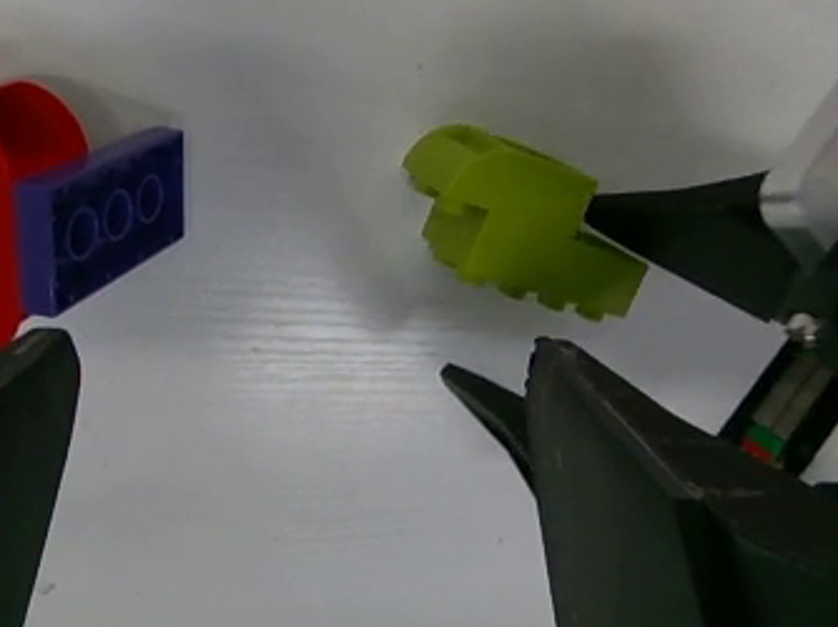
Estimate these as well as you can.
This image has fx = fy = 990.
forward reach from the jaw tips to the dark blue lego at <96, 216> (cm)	7.4
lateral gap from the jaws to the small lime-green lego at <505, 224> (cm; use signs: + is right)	5.7
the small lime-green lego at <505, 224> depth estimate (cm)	28.7
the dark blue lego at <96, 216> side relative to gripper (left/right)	left
